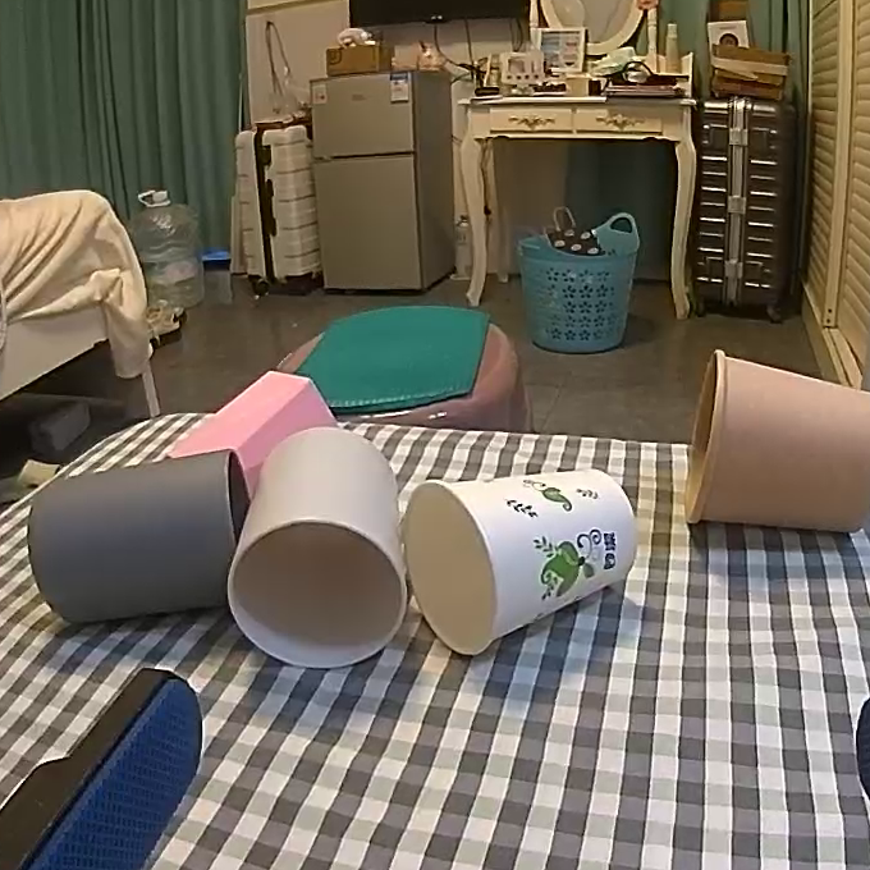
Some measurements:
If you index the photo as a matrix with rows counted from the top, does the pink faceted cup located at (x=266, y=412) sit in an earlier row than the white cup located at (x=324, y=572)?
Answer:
yes
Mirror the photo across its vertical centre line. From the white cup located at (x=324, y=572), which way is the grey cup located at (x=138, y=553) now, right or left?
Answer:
right
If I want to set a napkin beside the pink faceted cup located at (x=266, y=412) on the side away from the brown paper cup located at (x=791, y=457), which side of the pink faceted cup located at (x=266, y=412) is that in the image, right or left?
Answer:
left
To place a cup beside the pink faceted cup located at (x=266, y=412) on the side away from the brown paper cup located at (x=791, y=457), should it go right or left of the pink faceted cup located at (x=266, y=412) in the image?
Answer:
left
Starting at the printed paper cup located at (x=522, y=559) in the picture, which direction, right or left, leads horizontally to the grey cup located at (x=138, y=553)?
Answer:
left
